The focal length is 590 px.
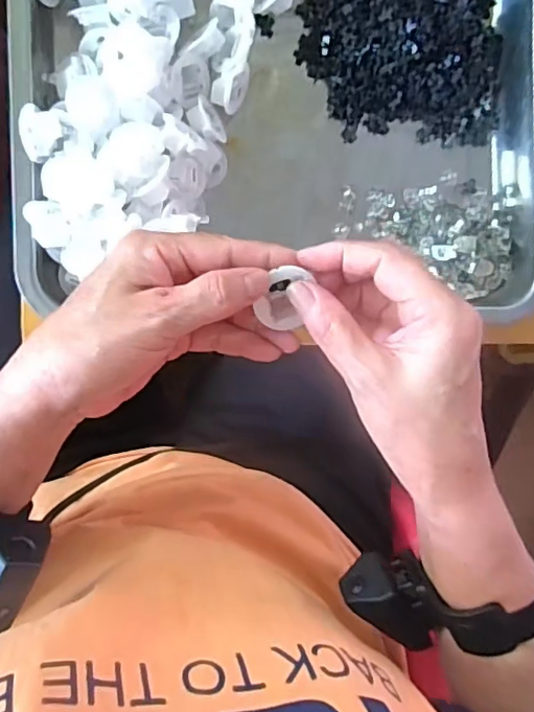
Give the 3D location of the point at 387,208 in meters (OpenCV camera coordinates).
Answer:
(0.089, -0.110, 0.446)

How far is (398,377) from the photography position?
11.16 inches

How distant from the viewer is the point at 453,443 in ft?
0.940

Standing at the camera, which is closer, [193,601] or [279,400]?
[193,601]

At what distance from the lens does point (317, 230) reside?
0.442 m

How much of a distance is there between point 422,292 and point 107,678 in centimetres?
22.0

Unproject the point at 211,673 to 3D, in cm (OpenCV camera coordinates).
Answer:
(-2.5, 14.3, 26.4)

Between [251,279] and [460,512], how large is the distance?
6.18 inches

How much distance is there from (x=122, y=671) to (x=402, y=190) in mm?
369

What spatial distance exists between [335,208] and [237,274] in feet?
0.605

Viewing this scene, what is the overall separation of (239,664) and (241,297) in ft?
0.563

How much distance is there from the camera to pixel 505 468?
0.812m

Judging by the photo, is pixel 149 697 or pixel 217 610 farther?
pixel 217 610

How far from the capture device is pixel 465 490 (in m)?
0.298

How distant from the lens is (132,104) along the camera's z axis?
0.381 m

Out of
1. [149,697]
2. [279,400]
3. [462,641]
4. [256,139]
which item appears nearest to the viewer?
[149,697]

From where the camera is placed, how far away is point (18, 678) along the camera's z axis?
0.236 meters

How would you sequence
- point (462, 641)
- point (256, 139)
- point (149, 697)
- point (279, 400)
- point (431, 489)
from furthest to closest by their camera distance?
point (279, 400)
point (256, 139)
point (462, 641)
point (431, 489)
point (149, 697)

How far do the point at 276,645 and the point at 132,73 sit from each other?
0.348m

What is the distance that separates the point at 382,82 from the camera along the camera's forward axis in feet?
1.435

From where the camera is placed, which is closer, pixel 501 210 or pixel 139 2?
pixel 139 2

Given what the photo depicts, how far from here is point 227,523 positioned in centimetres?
38.8

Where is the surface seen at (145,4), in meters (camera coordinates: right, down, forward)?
(-0.080, -0.230, 0.380)
